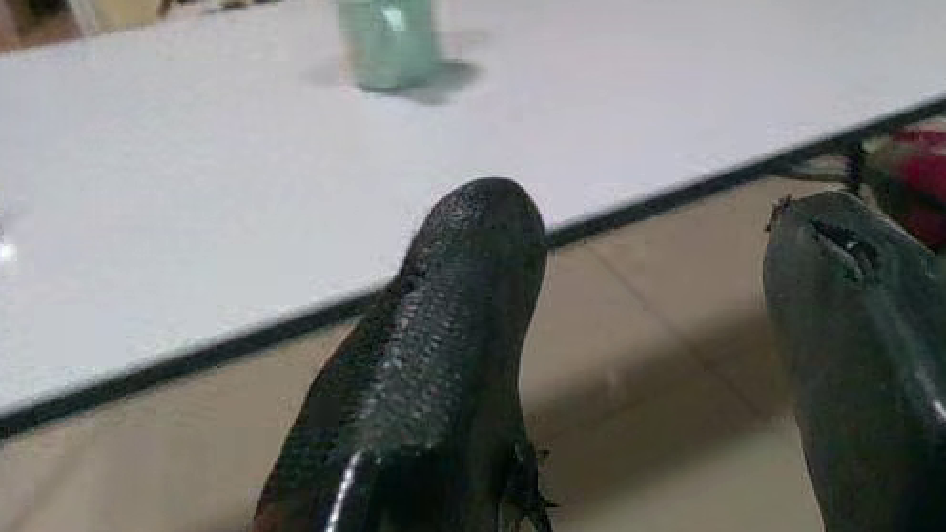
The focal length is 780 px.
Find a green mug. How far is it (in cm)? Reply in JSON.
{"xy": [386, 20], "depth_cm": 58.5}
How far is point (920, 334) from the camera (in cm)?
6.5
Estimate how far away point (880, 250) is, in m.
0.08
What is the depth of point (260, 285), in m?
0.38
